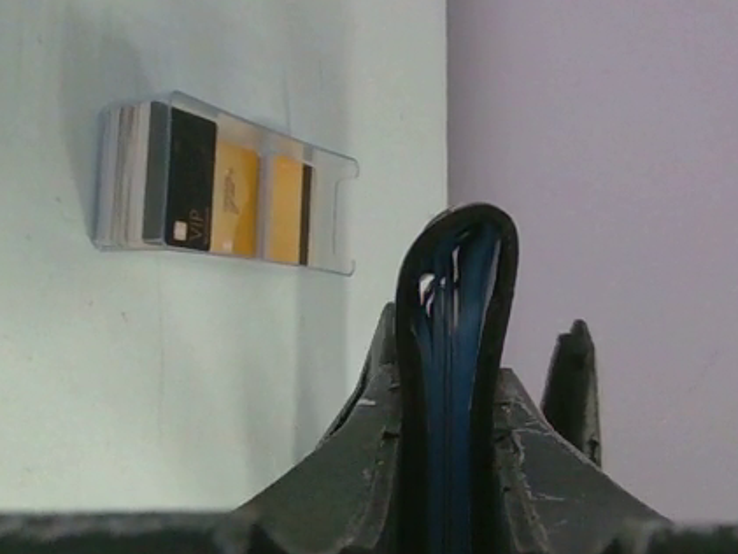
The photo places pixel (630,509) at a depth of 77mm.
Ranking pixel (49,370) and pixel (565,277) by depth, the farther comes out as pixel (565,277).
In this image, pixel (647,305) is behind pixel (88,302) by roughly 331mm.
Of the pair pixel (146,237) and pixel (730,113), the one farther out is pixel (730,113).
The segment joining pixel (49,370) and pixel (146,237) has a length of 95mm.
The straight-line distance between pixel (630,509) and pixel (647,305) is 789mm.
